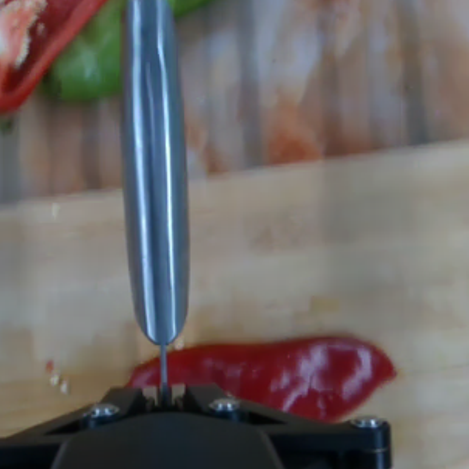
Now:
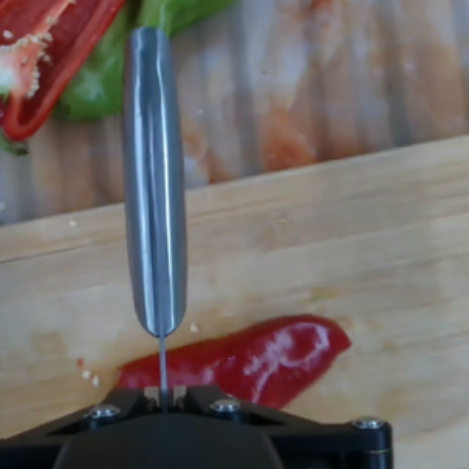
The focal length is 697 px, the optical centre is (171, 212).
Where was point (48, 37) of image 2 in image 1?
[43, 2]
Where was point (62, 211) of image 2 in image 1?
[48, 197]
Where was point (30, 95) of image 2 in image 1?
[18, 62]
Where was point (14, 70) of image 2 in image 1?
[3, 33]
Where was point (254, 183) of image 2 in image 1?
[255, 176]
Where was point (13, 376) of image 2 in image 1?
out of view
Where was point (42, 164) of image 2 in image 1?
[29, 145]
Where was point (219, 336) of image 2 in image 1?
[206, 340]
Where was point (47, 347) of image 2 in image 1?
[17, 340]
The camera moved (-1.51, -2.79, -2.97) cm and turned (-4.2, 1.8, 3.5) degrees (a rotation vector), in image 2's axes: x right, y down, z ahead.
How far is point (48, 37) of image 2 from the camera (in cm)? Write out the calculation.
Same point in image 1: (43, 2)
Lens distortion: small
With the camera's turn undone = (43, 2) rotated by (4.2, -1.8, -3.5) degrees = (2, -47)
Shift in y = -47 - 37 = -84 px
Pixels from centre = -47 - 212 = -259 px
Depth = (focal length * move down - pixels from centre * move ahead) / shift = (697 * (-2.79) - (-259) * (-2.97)) / (-84) = (-1944.63 - 769.23) / (-84) = -2713.86 / (-84) = 32.3 cm
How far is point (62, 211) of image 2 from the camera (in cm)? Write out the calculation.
Same point in image 1: (48, 197)
Lens distortion: small
With the camera's turn undone = (48, 197) rotated by (4.2, -1.8, -3.5) degrees = (23, 154)
Shift in y = 154 - 211 = -57 px
Pixels from centre = 154 - 212 = -58 px
Depth = (focal length * move down - pixels from centre * move ahead) / shift = (697 * (-2.79) - (-58) * (-2.97)) / (-57) = (-1944.63 - 172.26) / (-57) = -2116.89 / (-57) = 37.1 cm
